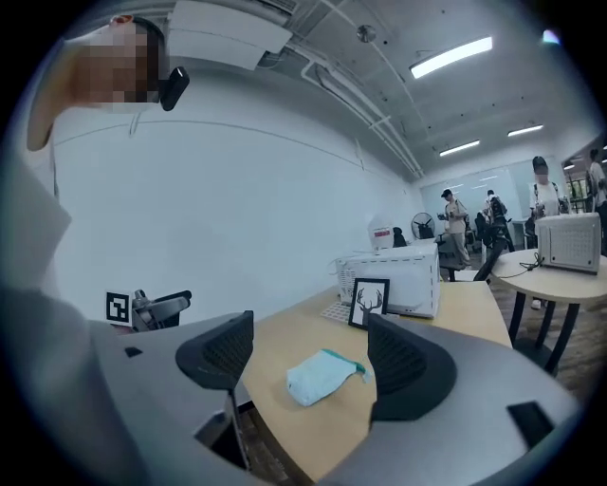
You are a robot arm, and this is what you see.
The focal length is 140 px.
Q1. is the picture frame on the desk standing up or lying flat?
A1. standing upright

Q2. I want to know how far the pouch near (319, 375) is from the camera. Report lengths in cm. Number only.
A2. 29.6

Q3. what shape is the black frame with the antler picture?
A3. it's rectangular.

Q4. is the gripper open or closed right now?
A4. it's open

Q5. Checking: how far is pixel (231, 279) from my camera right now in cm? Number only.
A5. 78.4

